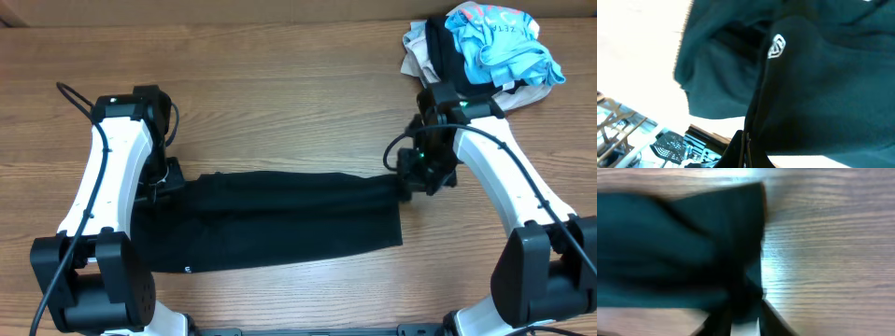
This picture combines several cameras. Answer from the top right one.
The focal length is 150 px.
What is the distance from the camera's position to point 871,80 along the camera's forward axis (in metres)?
0.141

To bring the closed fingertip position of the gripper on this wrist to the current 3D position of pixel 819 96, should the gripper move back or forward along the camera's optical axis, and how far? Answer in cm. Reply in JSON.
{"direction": "forward", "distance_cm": 5.6}

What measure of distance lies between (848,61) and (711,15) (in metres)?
0.136

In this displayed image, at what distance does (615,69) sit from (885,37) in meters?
0.423

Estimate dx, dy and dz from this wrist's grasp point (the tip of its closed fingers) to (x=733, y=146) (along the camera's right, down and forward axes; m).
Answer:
(-0.005, -0.005, -0.024)

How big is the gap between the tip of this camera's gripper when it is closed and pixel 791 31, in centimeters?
10.1

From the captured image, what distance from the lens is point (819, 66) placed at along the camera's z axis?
144 mm

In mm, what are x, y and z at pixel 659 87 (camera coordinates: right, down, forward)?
(-166, 5, 289)

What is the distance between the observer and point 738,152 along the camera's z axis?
0.067m

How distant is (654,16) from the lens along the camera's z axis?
0.686 feet

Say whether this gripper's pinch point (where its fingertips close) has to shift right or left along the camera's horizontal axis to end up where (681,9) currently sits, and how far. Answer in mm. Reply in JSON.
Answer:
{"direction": "left", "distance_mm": 82}

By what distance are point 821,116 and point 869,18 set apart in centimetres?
9.8

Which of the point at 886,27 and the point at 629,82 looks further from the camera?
the point at 629,82

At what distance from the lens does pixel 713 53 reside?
0.157 metres

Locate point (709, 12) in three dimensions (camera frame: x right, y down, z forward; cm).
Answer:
(-3.6, -6.9, 14.4)

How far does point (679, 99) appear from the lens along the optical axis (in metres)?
0.291

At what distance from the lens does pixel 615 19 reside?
0.234 meters

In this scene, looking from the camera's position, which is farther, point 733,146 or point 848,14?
point 848,14

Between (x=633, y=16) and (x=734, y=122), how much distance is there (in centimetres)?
23.0

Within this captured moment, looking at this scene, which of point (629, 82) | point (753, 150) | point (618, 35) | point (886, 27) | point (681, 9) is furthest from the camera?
point (629, 82)

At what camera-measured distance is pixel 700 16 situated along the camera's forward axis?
148 mm

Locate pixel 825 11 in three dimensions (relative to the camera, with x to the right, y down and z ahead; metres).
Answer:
(0.070, -0.065, 0.134)

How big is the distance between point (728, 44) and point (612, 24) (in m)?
0.221

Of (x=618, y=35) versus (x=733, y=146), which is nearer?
(x=733, y=146)

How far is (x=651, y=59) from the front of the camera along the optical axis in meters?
0.256

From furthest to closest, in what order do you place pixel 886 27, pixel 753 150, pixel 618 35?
pixel 618 35 → pixel 886 27 → pixel 753 150

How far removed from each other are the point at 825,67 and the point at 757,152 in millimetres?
115
